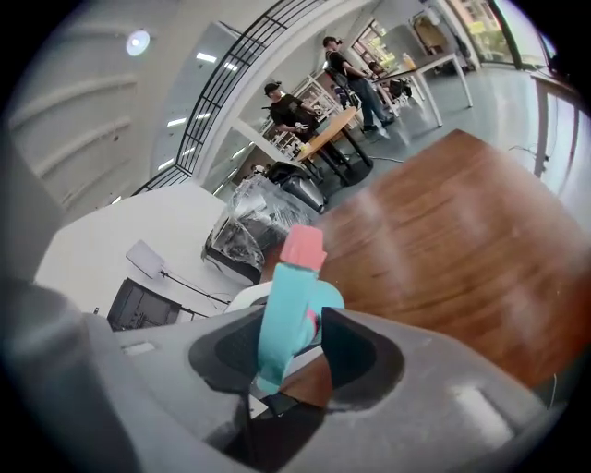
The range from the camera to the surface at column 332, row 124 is 1.38 m.
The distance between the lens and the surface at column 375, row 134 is 1.90 m.
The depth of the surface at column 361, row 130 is 2.30 m.
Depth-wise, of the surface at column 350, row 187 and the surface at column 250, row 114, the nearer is the surface at column 350, row 187.
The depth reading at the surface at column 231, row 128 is 2.87 m.
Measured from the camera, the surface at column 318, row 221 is 0.55 m away.
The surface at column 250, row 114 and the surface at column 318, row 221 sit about 4.36 m from each other.
